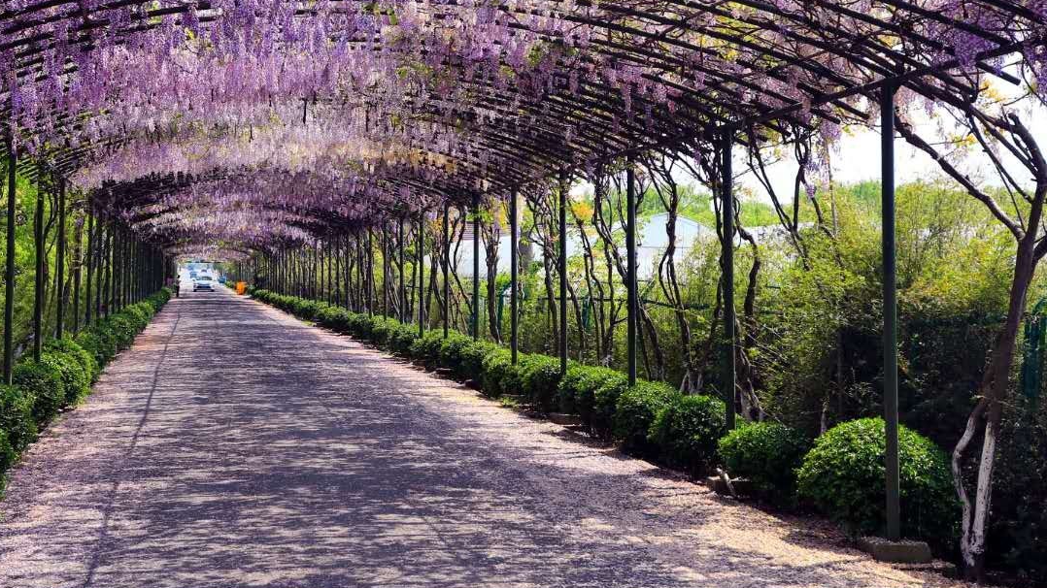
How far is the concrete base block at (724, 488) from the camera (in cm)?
796.5
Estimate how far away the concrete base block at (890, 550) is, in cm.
614.8
